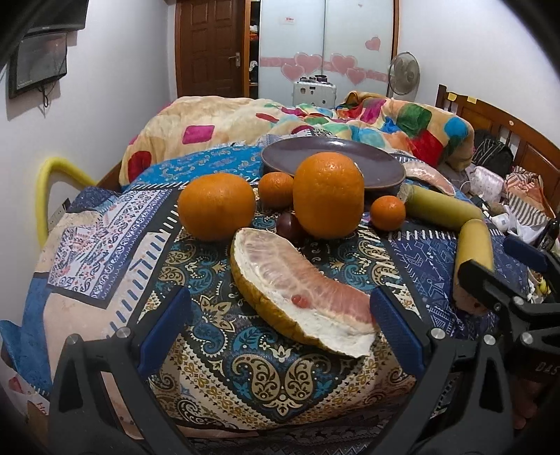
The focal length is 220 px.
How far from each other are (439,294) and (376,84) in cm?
239.7

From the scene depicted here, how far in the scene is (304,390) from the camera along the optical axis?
0.271ft

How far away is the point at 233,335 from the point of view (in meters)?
0.10

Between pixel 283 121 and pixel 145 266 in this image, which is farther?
pixel 283 121

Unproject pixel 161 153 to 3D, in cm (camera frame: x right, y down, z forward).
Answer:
(-36.2, -22.1, 55.6)

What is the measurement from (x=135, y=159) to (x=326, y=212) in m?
0.66

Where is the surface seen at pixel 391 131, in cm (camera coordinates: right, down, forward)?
(40.8, -34.6, 66.3)

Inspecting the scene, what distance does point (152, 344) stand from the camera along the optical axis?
62mm

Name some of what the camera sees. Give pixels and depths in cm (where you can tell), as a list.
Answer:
- brown plate [382, 165]: 27.8 cm
- colourful quilt [315, 119]: 71.1 cm
- dark fruit [289, 226]: 16.4 cm
- pomelo wedge [301, 291]: 10.8 cm
- patterned cloth [245, 368]: 8.9 cm
- yellow tube [46, 189]

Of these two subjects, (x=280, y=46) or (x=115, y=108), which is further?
(x=280, y=46)

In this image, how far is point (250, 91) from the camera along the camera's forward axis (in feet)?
5.89

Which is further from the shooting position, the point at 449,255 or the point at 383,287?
the point at 449,255

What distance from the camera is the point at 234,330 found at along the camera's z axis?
0.352 ft

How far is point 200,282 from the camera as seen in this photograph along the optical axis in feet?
0.44

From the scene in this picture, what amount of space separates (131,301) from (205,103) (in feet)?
2.58

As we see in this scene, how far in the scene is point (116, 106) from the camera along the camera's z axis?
1100 millimetres

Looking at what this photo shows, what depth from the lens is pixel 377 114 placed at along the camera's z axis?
2.607 feet

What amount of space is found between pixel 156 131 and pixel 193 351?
702 mm
